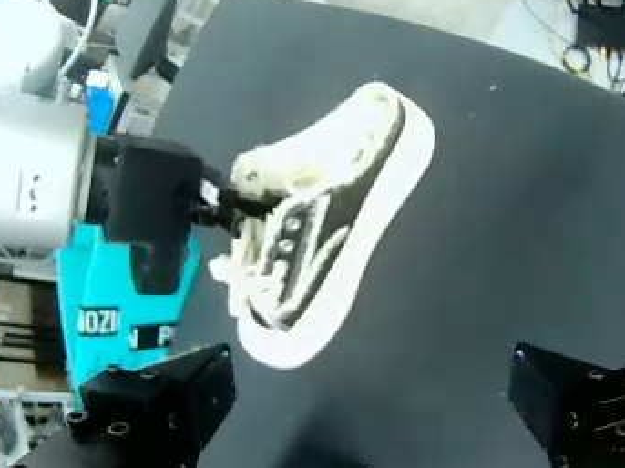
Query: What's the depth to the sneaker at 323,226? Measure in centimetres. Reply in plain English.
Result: Close to 26.9 centimetres.
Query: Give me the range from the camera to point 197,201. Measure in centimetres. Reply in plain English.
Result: Approximately 26.2 centimetres.
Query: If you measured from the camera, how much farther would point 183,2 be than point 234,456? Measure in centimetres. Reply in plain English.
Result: Roughly 68.2 centimetres.
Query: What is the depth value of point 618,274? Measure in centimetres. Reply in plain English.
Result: Looks like 18.2 centimetres.
